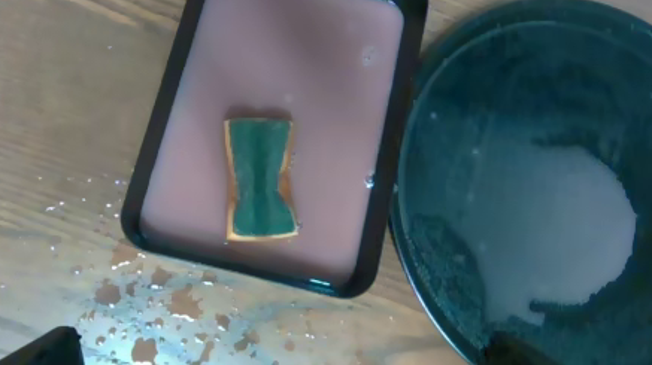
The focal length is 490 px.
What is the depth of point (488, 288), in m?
0.398
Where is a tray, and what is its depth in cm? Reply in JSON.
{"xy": [309, 57], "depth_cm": 40.8}
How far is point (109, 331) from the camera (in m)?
0.355
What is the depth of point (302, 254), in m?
0.381
